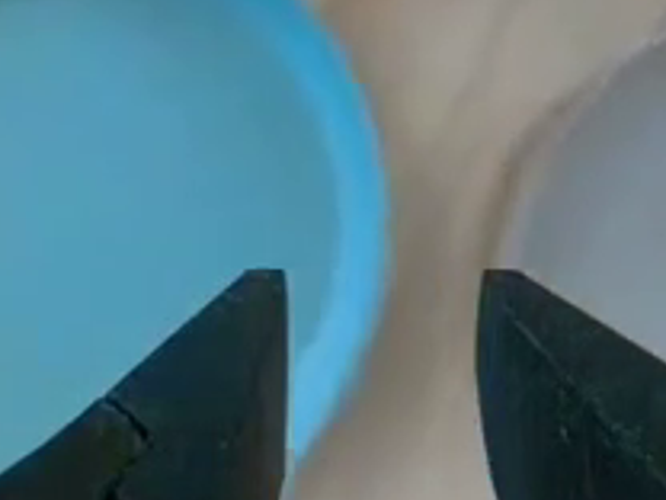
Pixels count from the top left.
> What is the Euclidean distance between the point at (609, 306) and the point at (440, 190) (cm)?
Roughly 6.0 cm.
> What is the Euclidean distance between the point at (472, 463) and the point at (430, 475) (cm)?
Roughly 1.3 cm.
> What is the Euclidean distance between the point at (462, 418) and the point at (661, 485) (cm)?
Roughly 24.2 cm.
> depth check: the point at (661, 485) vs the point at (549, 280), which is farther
The point at (549, 280).
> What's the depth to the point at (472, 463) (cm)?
Roughly 30.7 cm.
